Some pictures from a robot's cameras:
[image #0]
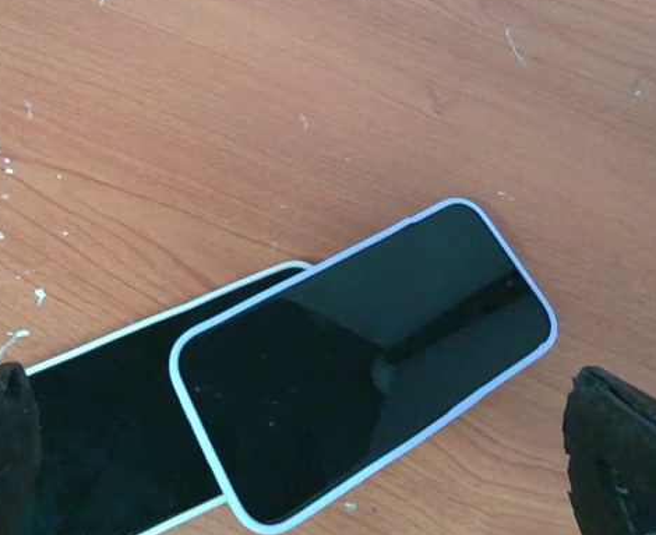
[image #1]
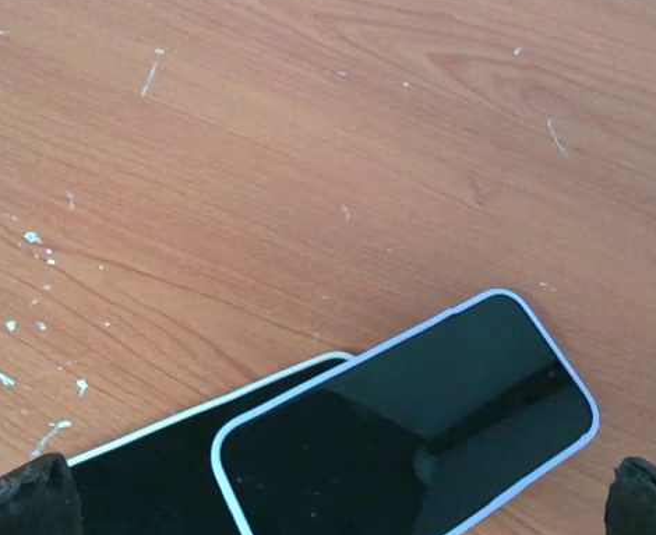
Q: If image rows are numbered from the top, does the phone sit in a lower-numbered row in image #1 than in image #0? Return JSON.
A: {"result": "no"}
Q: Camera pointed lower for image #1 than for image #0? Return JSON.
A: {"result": "no"}
